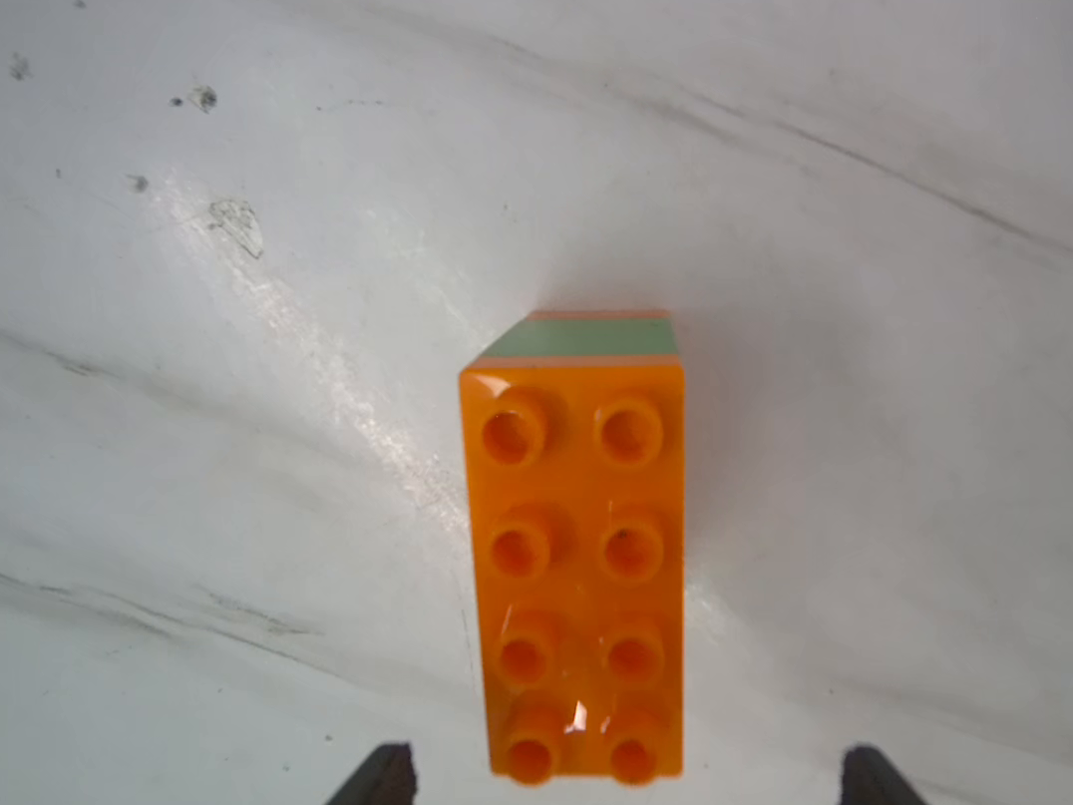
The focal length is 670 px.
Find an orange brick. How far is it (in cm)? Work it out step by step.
Location: (576, 389)
Edge pixels: (474, 549), (683, 547)
Size in the image = √((683 - 474)² + (549 - 547)²) = 209 px
Actual size ≈ 2.9 cm
Distance from the camera = focal length · actual size / size in the image = 670 · 2.9 / 209 = 9.3 cm
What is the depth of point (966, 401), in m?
0.15
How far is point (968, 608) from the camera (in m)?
0.16
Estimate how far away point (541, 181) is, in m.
0.14
